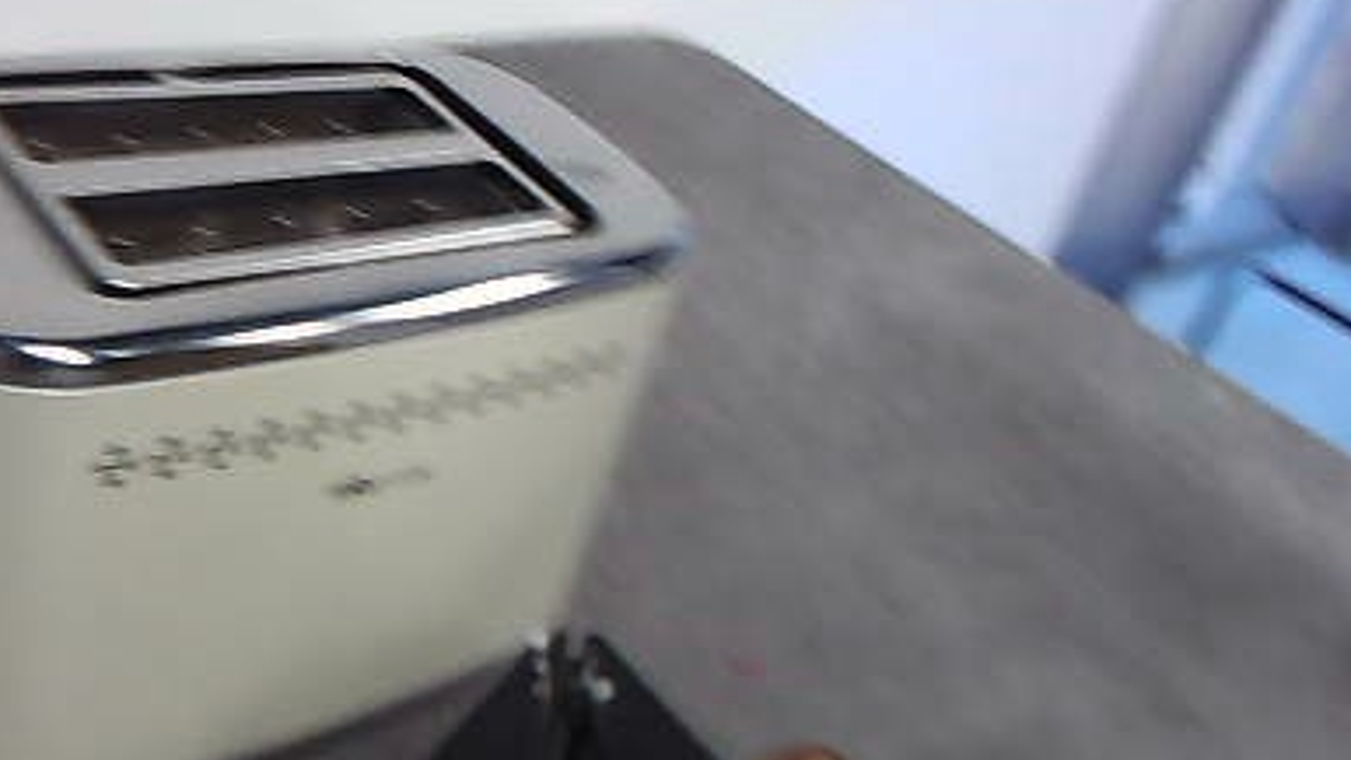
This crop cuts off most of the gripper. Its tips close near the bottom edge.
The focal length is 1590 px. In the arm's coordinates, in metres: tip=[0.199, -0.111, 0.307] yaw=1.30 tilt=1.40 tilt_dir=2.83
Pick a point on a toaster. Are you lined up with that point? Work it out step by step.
Toaster: pixel (194, 509)
Going straight down, the gripper lands: below the image
Error right in the image ≈ -0.060 m
Error up in the image ≈ 0.235 m
Image right, in the arm's axes = (cos(yaw), sin(yaw)) = (cos(1.30), sin(1.30)) = (0.267, 0.964)
Image up, in the arm's axes = (-sin(yaw), cos(yaw)) = (-0.964, 0.267)
Move = error right * image right + error up * image up = -0.060 * (0.267, 0.964) + 0.235 * (-0.964, 0.267) = (-0.243, 0.005) m
New position = tip + move = (0.199, -0.111) + (-0.243, 0.005) = (-0.044, -0.106) m
Distance to move = sqrt((-0.243)^2 + 0.005^2) = 0.243 m
Lined up (within 0.02 m)? 0.243 >= 0.02, so no
